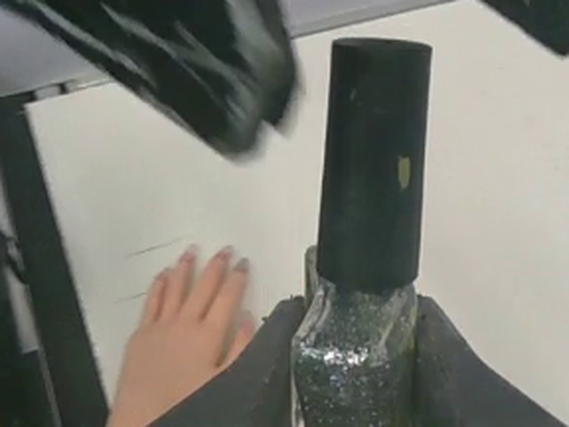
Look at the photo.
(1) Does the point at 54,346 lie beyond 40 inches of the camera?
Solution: No.
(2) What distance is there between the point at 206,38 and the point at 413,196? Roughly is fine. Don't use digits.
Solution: Two inches.
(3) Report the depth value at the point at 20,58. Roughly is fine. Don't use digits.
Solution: Thirty-two inches.
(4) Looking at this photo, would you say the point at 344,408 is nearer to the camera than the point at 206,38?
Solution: No.
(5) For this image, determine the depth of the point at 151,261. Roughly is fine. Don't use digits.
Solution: Twenty-six inches.
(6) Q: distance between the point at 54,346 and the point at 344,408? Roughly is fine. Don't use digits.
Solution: Twenty-one inches.
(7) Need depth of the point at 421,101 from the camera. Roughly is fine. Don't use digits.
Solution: Four inches.
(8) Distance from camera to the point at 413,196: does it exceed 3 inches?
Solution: Yes.
